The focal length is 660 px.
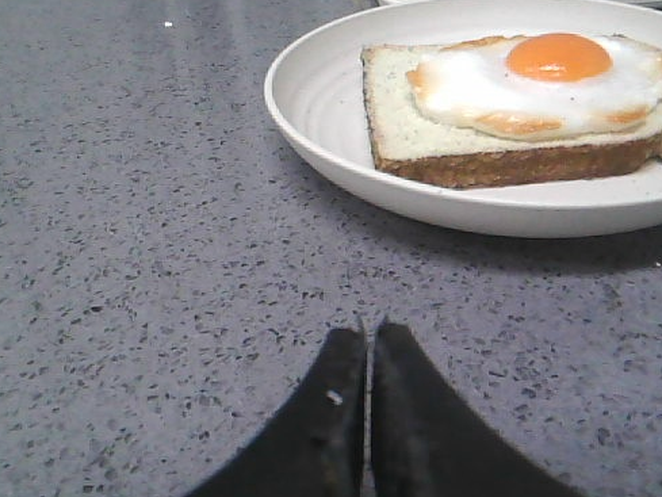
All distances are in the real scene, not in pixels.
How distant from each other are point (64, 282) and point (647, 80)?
226 mm

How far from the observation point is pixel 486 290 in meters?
0.197

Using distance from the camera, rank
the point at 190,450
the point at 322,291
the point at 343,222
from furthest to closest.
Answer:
the point at 343,222 > the point at 322,291 > the point at 190,450

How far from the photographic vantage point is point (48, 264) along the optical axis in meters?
0.222

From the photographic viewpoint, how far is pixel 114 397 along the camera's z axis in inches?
6.90

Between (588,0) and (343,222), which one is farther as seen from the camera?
(588,0)

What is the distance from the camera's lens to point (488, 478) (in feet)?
0.229

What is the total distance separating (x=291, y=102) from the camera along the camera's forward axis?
0.274 meters

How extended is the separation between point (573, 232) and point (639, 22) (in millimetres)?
169

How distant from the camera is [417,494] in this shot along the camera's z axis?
0.230 ft

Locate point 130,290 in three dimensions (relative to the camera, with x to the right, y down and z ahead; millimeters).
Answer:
(-61, 13, 208)

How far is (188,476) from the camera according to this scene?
15.6 cm

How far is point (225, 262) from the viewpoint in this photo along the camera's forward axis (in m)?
0.217

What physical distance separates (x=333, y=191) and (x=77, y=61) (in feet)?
0.661

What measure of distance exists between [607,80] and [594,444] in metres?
0.157

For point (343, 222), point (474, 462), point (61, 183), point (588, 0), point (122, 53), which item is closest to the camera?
point (474, 462)

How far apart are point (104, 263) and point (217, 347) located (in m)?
0.058

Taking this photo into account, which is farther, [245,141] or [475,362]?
[245,141]

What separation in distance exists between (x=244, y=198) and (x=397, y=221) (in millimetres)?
58

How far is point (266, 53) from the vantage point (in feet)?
1.196

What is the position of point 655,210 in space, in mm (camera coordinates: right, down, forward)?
(93, -11, 186)

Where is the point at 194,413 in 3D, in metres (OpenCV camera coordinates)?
(-0.034, 0.041, 0.169)

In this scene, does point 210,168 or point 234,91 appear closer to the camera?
point 210,168
